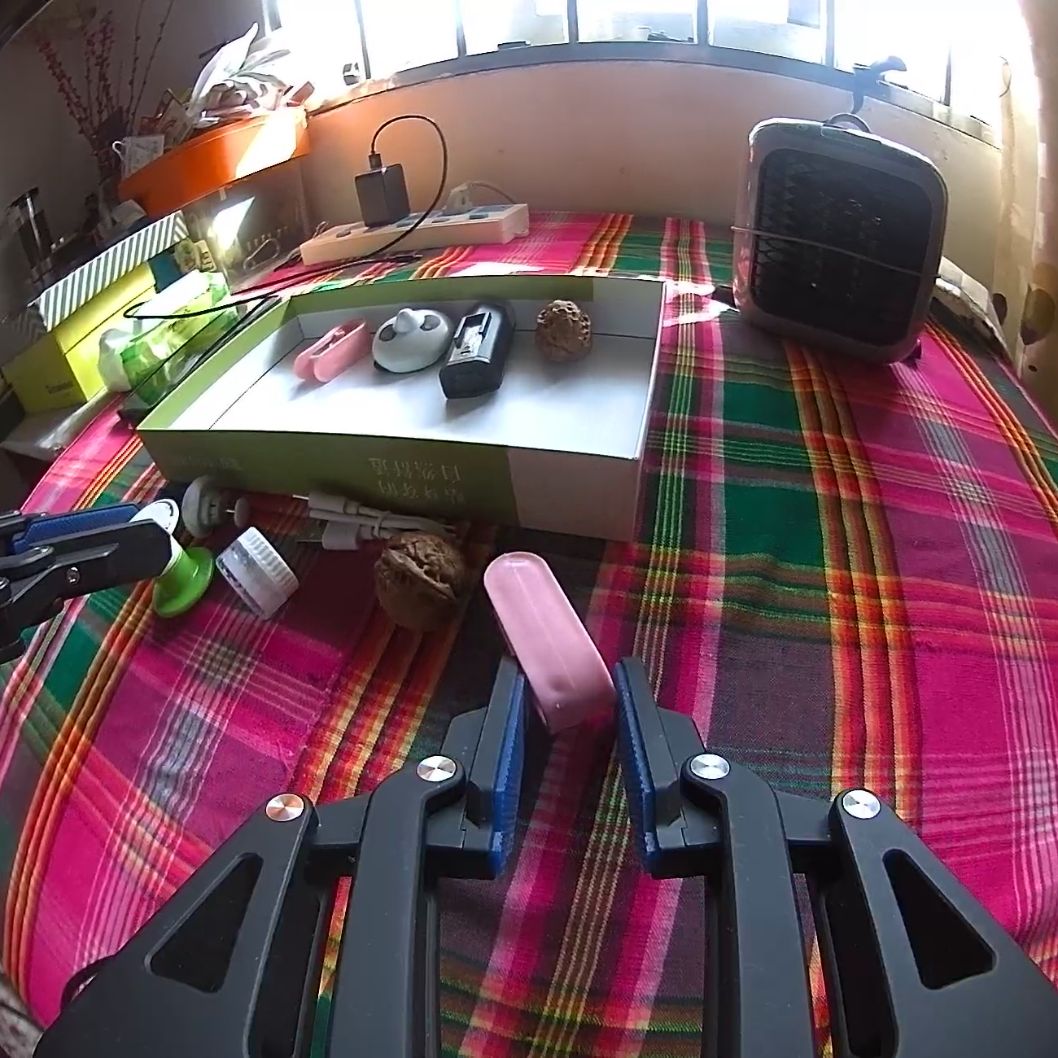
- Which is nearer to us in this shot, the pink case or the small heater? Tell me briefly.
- The pink case sits closer.
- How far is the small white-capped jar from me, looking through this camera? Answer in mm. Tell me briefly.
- Depth: 135 millimetres.
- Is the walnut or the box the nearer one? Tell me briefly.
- The nearer one is the walnut.
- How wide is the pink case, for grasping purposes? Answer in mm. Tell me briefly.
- Maybe 18 millimetres.
